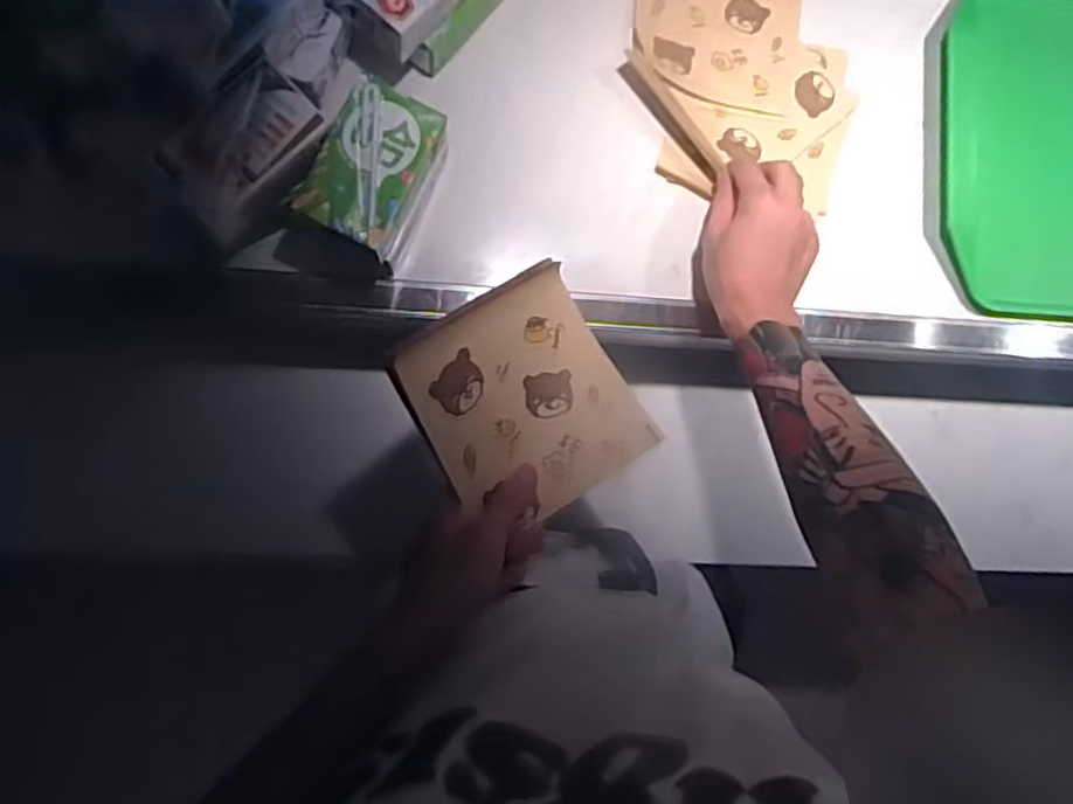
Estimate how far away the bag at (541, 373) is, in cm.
48.1
